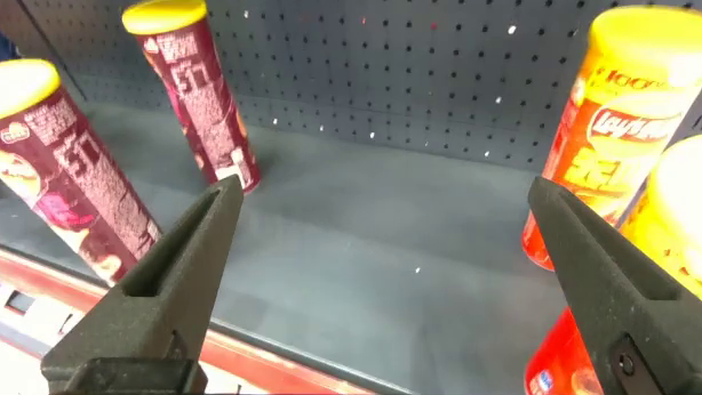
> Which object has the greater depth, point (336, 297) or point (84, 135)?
point (336, 297)
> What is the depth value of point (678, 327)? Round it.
approx. 7 centimetres
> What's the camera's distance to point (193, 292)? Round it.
approx. 9 centimetres
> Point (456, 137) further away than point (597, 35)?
yep
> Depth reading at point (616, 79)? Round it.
approx. 22 centimetres
